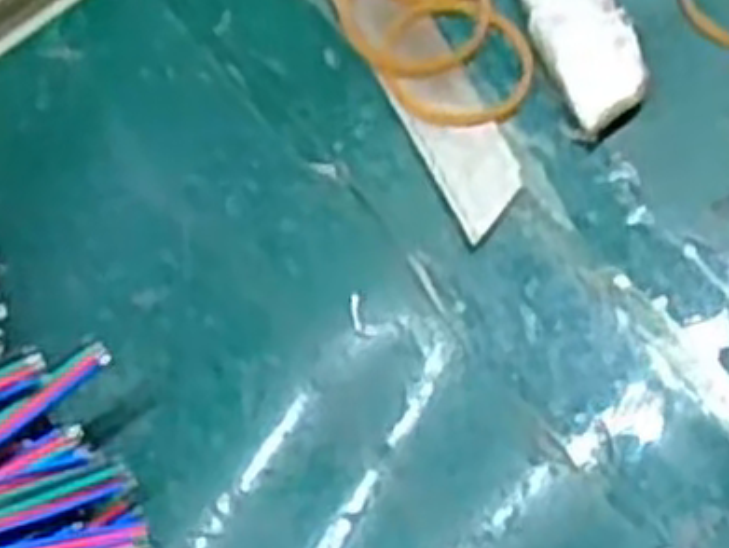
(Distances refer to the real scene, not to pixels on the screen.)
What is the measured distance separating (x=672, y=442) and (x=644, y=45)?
0.09 meters

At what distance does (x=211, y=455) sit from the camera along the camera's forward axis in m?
0.25

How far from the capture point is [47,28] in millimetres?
305

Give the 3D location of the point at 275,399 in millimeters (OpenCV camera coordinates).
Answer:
(-17, 24, 257)

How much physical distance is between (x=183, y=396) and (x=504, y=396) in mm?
61

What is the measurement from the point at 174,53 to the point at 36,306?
2.57 inches

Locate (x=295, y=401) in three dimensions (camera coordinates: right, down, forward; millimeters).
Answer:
(-13, 24, 257)

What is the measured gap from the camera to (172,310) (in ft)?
0.89

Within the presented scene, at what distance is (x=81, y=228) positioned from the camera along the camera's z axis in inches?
11.05

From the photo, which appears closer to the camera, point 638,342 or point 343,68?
point 638,342

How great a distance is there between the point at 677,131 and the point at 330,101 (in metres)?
0.07

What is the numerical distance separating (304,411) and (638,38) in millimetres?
109

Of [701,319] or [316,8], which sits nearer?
[701,319]

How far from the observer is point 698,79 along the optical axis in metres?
0.29

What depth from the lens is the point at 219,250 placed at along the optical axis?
10.84 inches

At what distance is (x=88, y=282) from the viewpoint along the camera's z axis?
0.28 meters

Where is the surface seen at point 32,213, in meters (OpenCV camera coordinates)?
(-0.068, -0.012, 0.283)

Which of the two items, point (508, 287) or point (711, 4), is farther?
point (711, 4)

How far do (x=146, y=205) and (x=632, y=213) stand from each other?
0.10 meters

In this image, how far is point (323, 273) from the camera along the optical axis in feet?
0.88

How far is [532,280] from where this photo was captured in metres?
0.27
